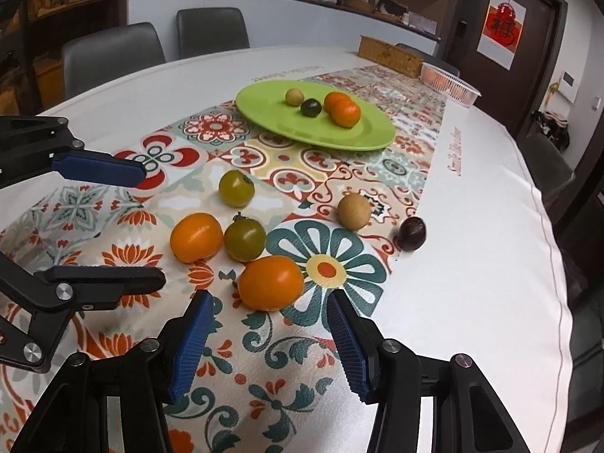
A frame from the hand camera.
Which direction, right or left, would a robot push the big orange near (196,237) to get it to the yellowish fruit near (355,210)? -> right
Toward the big orange near (196,237) in the image: is the green plate near (260,102) moved up or down? -> down
On screen, must the big orange near (196,237) move down or up to reach the white basket near (433,75)? -> up
Horizontally in the photo, is the path from the small dark fruit near (411,235) to the green plate near (260,102) to the right or to the left? -> left
From what you can see, is the big orange near (196,237) too wide to fit between fingers opened to 2 cm? -> yes
Thinking about the green plate near (260,102), would the white basket near (433,75) need to go farther away from the camera or closer to the camera to end up in the same spot? -> closer
Seen from the camera, does the big orange near (196,237) appear closer or farther than the green plate near (260,102)? -> closer
If the robot picked up the small dark fruit near (411,235) and carried it over to the green plate near (260,102), would it move up or down in the image? -> up
